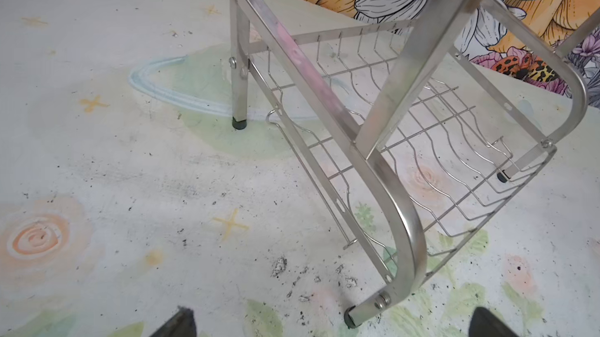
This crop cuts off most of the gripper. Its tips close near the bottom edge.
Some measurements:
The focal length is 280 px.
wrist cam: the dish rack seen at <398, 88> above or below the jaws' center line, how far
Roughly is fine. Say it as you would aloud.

sixty-three millimetres up

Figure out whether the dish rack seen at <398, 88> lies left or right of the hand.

right

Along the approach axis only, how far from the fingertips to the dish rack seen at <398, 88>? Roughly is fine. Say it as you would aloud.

fifty-seven millimetres

